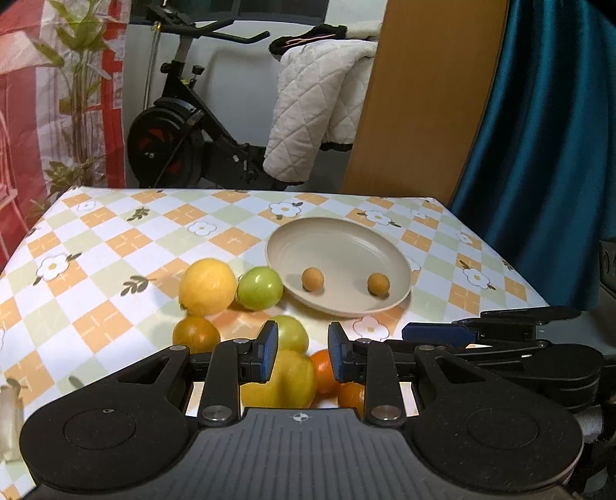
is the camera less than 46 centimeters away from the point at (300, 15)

No.

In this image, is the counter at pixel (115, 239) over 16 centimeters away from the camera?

Yes.

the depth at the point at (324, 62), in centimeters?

Its depth is about 71.8 centimeters.

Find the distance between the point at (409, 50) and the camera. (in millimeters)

530 millimeters.

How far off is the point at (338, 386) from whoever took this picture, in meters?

It's about 0.229 meters away.

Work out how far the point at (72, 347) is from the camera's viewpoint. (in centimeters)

About 21.6 centimeters.

